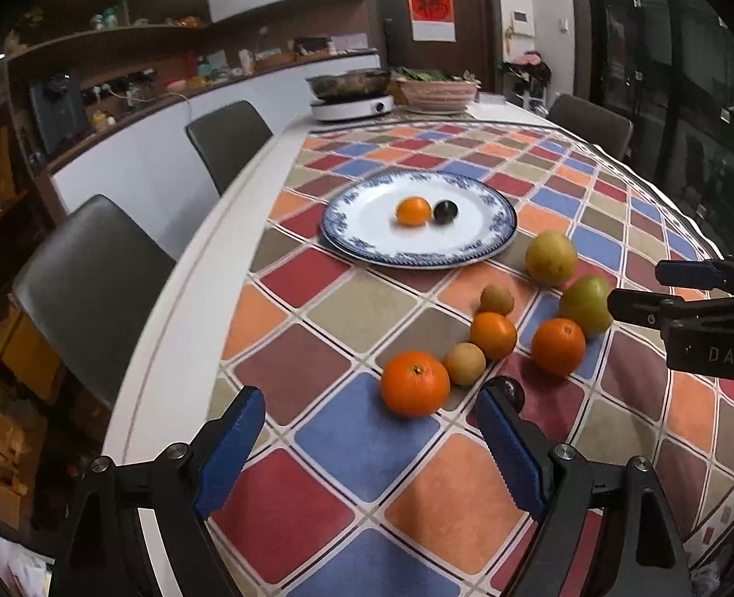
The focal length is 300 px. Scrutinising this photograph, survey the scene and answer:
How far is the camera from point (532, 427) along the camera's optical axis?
0.254 ft

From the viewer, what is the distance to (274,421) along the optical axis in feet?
0.603

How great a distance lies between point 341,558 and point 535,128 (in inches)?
37.18

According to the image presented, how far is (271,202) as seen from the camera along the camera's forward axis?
41.6cm

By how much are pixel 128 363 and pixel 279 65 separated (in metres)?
1.971

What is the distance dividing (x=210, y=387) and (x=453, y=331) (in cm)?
19.1

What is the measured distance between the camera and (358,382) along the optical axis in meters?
0.199

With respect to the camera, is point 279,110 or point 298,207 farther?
point 279,110

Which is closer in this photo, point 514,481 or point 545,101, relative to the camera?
point 514,481

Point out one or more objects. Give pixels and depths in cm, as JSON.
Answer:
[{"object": "steel pot", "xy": [352, 89], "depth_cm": 68.7}, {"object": "blue-rimmed white plate", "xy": [497, 206], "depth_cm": 32.0}, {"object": "dark plum", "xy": [444, 211], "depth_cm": 30.5}]

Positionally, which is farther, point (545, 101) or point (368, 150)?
point (545, 101)

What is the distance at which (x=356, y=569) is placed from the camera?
11.3 centimetres

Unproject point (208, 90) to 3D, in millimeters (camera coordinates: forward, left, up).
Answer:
(1099, 789, 1048)

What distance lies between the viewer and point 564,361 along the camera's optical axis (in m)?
0.163

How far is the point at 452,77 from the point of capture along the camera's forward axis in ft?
2.470

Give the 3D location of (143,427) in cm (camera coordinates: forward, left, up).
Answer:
(18.3, 18.5, -10.4)

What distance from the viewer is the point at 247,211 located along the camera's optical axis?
1.345 ft

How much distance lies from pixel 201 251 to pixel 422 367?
0.326 metres
